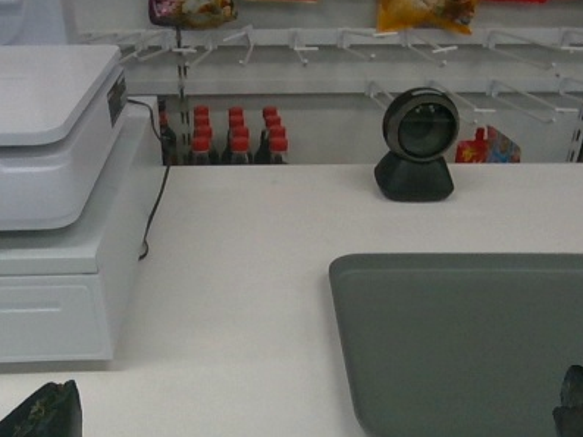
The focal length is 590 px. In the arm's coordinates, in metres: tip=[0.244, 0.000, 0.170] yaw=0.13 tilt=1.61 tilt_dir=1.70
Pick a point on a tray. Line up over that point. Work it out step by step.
Tray: pixel (460, 342)
Spot straight below the gripper: below the picture
Gap right in the picture: about 0.163 m
Gap up in the picture: about 0.324 m
Picture right, in the arm's axes = (cos(yaw), sin(yaw)) = (cos(0.13), sin(0.13)) = (0.992, 0.130)
Picture up, in the arm's axes = (-sin(yaw), cos(yaw)) = (-0.130, 0.992)
Move = gap right * picture right + gap up * picture up = 0.163 * (0.992, 0.130) + 0.324 * (-0.130, 0.992) = (0.120, 0.343) m
Goal = tip + move = (0.244, 0.000) + (0.120, 0.343) = (0.364, 0.343) m
Distance to move = sqrt(0.120^2 + 0.343^2) = 0.363 m
Lined up to begin with (within 0.02 m)? 0.363 >= 0.02, so no
